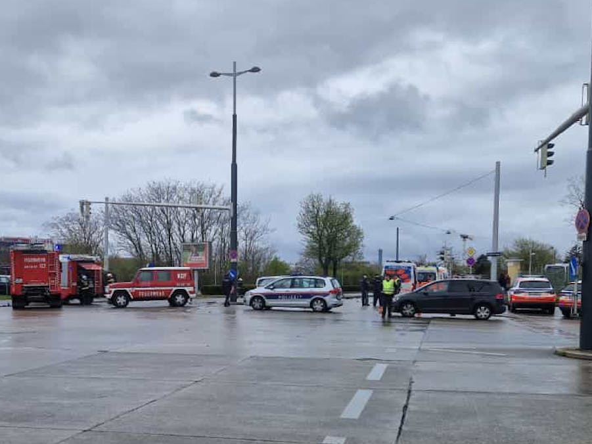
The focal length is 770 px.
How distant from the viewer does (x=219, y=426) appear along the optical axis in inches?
303

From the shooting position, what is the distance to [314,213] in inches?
2892

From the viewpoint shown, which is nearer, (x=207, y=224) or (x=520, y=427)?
(x=520, y=427)

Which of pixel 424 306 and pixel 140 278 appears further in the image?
pixel 140 278

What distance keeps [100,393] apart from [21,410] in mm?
1360

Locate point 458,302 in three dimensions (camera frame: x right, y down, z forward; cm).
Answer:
(571, 285, 2813)

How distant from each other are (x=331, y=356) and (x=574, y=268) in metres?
19.6

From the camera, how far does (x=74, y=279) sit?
37.4m

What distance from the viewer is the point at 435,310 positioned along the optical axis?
93.2 ft

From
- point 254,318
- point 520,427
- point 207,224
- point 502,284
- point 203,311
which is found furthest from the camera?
point 207,224

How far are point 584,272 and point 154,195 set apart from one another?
55258mm

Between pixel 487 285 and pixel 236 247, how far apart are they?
12.5m

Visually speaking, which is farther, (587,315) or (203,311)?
(203,311)

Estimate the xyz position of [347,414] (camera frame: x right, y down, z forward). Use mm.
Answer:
(544, 2087, 8485)

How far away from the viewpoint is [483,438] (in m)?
7.45

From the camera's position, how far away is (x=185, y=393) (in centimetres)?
971

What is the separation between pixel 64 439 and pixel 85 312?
80.5 feet

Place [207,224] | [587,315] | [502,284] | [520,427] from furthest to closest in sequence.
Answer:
[207,224] → [502,284] → [587,315] → [520,427]

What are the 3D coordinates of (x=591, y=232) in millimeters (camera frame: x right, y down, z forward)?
(5430, 189, 14981)

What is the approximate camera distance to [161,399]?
30.2 feet

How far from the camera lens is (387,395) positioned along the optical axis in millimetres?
9873

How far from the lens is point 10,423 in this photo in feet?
25.2

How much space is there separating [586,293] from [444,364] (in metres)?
3.44
